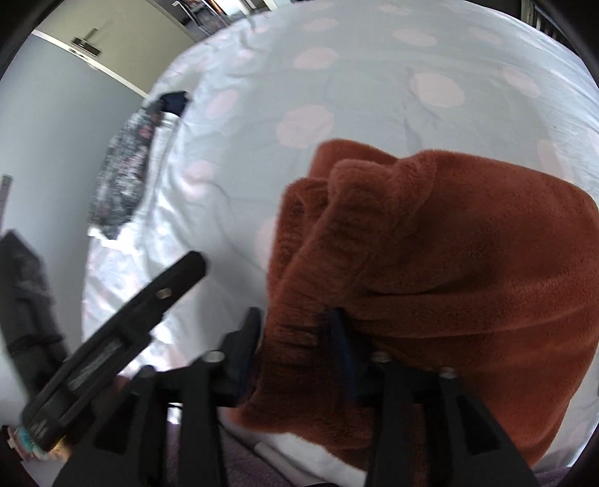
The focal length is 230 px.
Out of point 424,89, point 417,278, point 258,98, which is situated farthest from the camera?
point 258,98

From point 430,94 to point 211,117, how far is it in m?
0.386

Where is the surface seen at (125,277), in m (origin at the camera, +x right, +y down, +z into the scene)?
(-0.363, 0.055, 0.395)

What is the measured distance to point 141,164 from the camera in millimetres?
358

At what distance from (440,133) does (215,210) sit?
12.63 inches

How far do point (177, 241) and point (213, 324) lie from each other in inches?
5.77

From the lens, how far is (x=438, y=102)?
226 millimetres

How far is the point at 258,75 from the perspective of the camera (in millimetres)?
356

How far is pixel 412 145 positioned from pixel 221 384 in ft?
0.943

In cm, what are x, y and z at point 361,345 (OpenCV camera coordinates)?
(2.5, 3.5, 7.9)

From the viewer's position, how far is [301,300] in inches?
3.95

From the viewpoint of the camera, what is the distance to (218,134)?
351 mm

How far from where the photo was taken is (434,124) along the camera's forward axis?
0.224m

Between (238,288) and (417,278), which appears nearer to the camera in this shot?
(417,278)

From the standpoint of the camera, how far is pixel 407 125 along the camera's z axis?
0.769 feet

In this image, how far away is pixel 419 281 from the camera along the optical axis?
90mm

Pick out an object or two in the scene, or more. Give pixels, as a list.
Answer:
- rust fleece (468,262)

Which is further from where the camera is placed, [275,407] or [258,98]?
[258,98]
